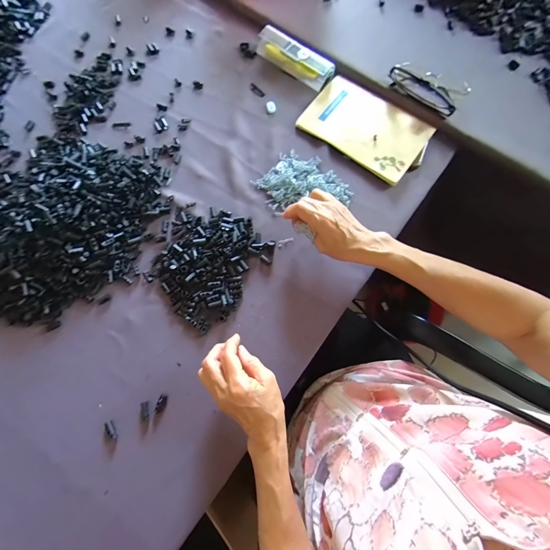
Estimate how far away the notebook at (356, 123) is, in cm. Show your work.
Endpoints: (315, 97), (416, 160)
Physical size: about 20.9 cm
Size in pixels = sqrt((416 - 315)^2 + (160 - 97)^2) = 119 px
Focal length: about 270 px
Distance = focal length * physical size / size in pixels = 270 * 20.9 / 119 = 47.4 cm
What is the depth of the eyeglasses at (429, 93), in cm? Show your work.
Endpoints: (389, 70), (456, 107)
Physical size: about 13.4 cm
Size in pixels = sqrt((456 - 389)^2 + (107 - 70)^2) = 77 px
Distance = focal length * physical size / size in pixels = 270 * 13.4 / 77 = 47.0 cm
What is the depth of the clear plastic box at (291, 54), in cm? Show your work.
Endpoints: (258, 35), (329, 80)
Physical size: about 15.8 cm
Size in pixels = sqrt((329 - 258)^2 + (80 - 35)^2) = 84 px
Distance = focal length * physical size / size in pixels = 270 * 15.8 / 84 = 50.8 cm
